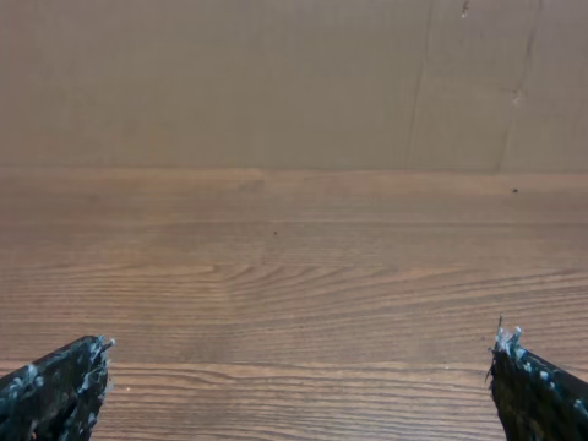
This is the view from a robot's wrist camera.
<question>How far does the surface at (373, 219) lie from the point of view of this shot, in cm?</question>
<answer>47.9 cm</answer>
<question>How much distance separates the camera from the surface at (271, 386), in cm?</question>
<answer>28.5 cm</answer>
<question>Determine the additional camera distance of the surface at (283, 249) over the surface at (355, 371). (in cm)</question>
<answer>13.6 cm</answer>
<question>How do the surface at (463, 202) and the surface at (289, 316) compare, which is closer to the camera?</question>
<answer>the surface at (289, 316)</answer>
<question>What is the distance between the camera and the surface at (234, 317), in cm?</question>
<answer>34.4 cm</answer>
